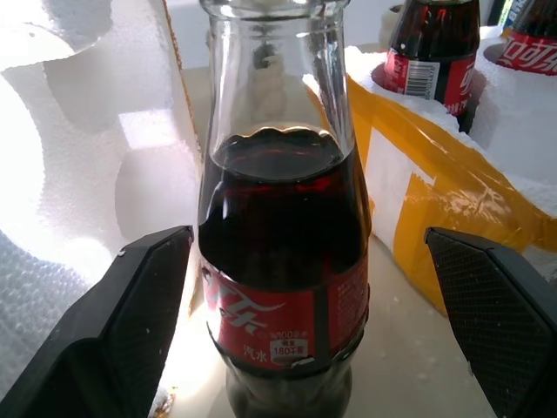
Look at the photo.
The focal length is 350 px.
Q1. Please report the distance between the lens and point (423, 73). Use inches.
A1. 7.6

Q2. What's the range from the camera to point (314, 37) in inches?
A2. 3.1

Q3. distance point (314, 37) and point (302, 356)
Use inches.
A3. 3.5

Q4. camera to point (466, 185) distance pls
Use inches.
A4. 5.6

